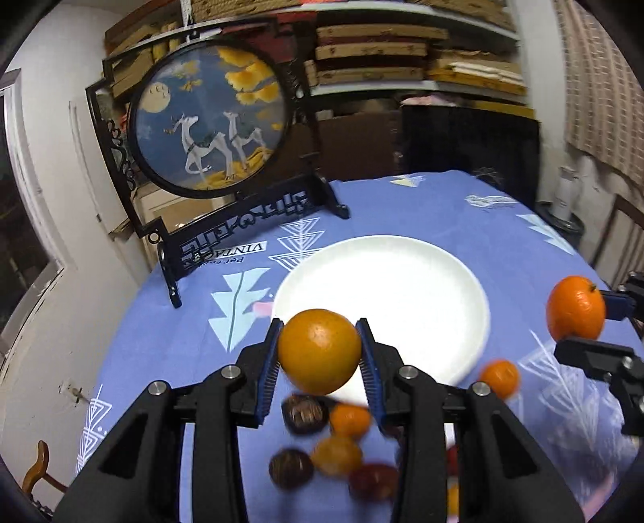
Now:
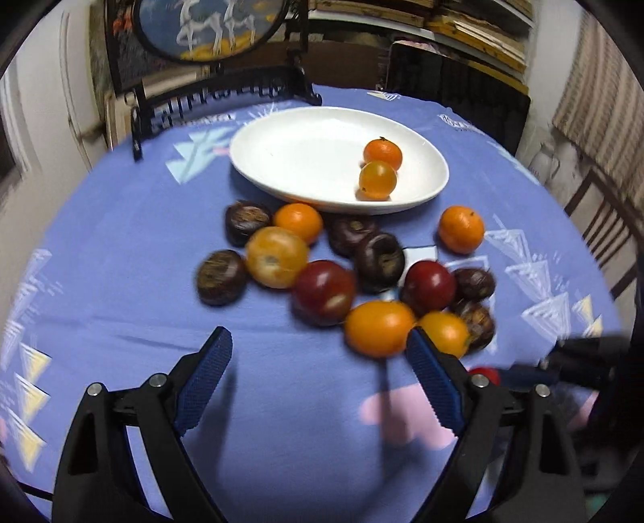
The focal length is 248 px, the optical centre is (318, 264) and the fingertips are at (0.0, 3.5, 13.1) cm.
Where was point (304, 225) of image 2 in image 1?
[356, 425]
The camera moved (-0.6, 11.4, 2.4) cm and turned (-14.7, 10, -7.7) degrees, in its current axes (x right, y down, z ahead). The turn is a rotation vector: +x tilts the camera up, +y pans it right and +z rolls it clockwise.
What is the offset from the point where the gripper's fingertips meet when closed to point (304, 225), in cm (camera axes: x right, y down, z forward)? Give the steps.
In image 1: (356, 425)
Lens distortion: too large to triangulate
Estimated depth ~ 17.9 cm
Right of the camera = (x - centre x) * depth / focal length = (304 - 318) * 17.9 / 248 = -1.0 cm
Down from the camera = (y - centre y) * depth / focal length = (225 - 264) * 17.9 / 248 = -2.8 cm
Offset = (right, down, depth) - fingertips = (-1.0, -2.8, 17.9) - (0.0, 3.5, 13.1) = (-1.0, -6.3, 4.8) cm
Between the fingers? no
